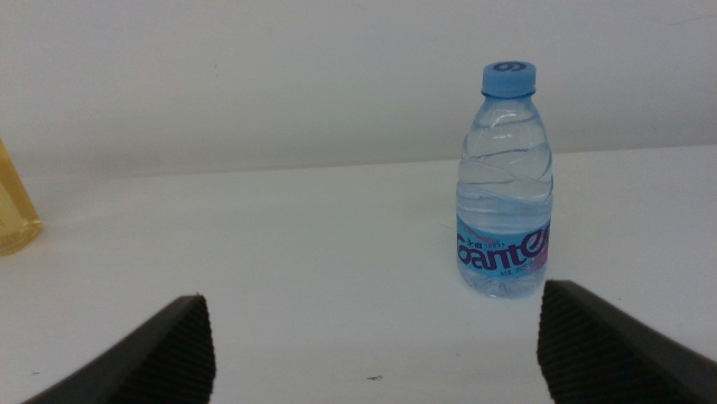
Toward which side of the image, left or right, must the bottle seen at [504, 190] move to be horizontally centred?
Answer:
left
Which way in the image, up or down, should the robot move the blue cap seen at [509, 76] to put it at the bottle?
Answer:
down
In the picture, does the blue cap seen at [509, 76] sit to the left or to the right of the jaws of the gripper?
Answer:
right
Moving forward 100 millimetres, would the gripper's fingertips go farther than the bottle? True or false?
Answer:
False
